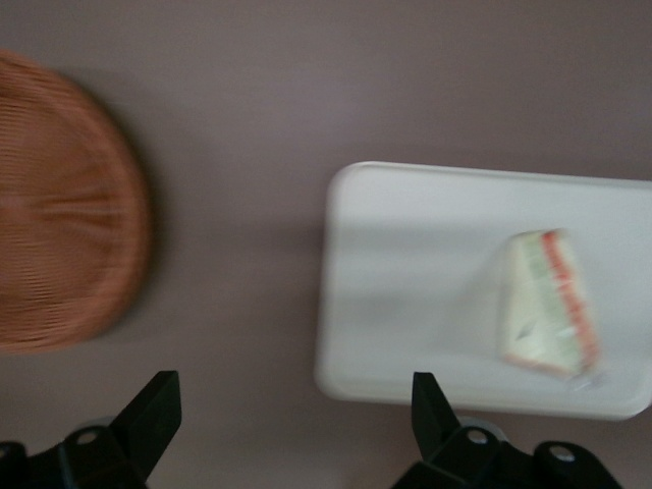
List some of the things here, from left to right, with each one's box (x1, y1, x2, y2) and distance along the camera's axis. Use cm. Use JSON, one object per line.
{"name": "brown wicker basket", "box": [0, 51, 151, 352], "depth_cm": 41.6}
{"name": "white rectangular tray", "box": [316, 162, 652, 419], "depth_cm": 42.3}
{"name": "wrapped sandwich", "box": [502, 229, 600, 378], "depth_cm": 41.7}

